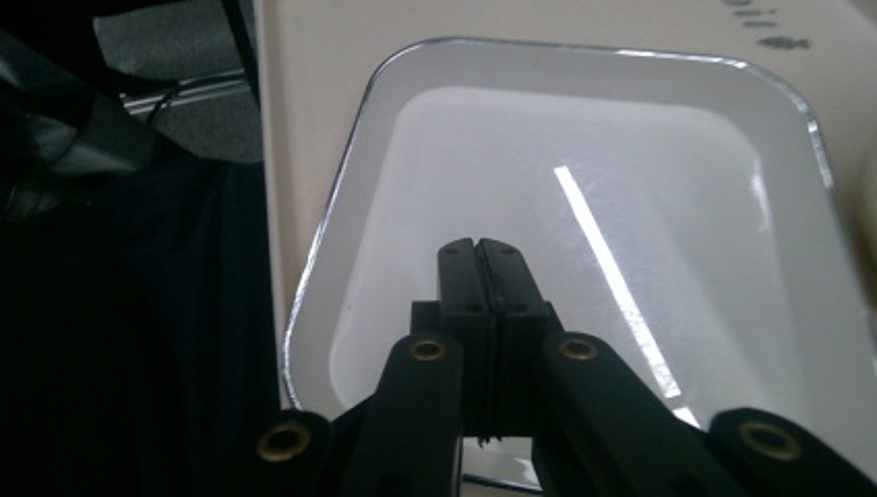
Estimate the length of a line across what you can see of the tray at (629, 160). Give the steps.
Physical size ≈ 17.4 cm
Edge pixels: (326, 214), (853, 274)
Size in pixels = √((853 - 326)² + (274 - 214)²) = 530 px
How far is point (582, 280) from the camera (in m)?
0.14
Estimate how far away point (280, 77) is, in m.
0.19
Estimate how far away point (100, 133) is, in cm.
28.9
